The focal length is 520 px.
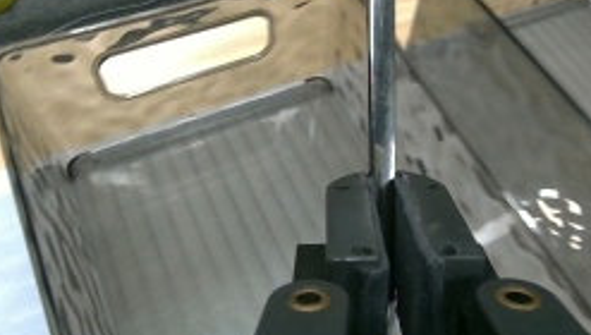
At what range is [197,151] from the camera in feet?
0.91

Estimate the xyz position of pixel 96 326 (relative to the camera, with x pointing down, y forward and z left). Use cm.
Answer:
(6.2, 20.6, 7.6)

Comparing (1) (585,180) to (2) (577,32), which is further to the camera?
(2) (577,32)

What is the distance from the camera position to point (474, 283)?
0.07m

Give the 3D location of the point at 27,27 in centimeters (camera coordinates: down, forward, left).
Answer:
(-31.7, 123.6, 60.5)

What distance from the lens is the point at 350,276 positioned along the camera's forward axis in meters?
0.08

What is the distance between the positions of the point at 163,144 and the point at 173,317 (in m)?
0.09

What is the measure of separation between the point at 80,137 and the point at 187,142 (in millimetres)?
52

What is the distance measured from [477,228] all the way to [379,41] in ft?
0.45

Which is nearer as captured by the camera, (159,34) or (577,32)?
(159,34)

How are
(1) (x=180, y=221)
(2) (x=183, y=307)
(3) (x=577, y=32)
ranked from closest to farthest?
(2) (x=183, y=307), (1) (x=180, y=221), (3) (x=577, y=32)

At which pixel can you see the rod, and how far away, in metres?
[381,37], 0.092 metres

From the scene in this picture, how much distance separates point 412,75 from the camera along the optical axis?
21.3 cm

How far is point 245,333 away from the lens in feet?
0.74

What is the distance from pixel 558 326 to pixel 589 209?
0.18 m

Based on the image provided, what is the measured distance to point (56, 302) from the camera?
6.48 inches

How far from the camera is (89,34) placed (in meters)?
0.22

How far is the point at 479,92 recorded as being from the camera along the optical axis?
0.847ft
